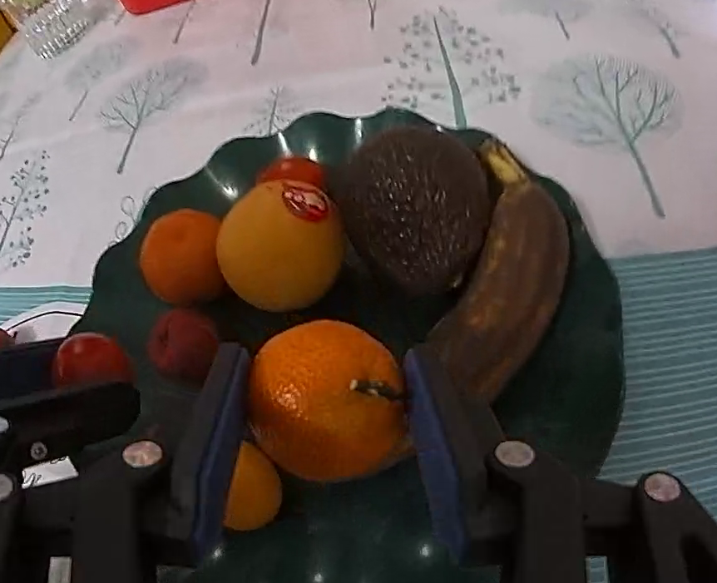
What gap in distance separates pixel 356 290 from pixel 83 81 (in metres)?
0.357

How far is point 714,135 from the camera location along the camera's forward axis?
22.9 centimetres

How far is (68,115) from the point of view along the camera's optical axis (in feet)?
1.198

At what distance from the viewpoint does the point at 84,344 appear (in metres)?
0.143

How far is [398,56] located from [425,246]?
7.35 inches

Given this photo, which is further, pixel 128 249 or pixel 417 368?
pixel 128 249

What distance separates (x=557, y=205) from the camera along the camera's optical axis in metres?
0.194

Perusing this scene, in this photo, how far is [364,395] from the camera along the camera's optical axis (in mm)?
112

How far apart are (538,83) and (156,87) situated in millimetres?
281

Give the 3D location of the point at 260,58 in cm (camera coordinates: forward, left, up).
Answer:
(33.8, 7.1, 16.9)

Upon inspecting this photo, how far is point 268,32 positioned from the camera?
1.165 feet

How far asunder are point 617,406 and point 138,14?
1.742 ft

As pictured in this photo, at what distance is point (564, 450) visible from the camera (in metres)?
0.159

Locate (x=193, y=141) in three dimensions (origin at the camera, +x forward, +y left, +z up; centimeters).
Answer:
(30.8, 10.8, 9.6)

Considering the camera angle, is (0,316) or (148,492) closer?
(148,492)

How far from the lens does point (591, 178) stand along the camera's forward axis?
9.24 inches

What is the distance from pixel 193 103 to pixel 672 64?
0.332 meters

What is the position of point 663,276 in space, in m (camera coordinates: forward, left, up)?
(0.203, -0.140, 0.003)

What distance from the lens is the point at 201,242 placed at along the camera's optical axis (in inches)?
8.52

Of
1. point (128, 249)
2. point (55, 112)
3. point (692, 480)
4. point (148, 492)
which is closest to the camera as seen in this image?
point (148, 492)

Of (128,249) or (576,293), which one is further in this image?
(128,249)

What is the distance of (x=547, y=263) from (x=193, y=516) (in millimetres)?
150

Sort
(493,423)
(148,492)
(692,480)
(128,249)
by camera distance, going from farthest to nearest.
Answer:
(128,249)
(692,480)
(493,423)
(148,492)
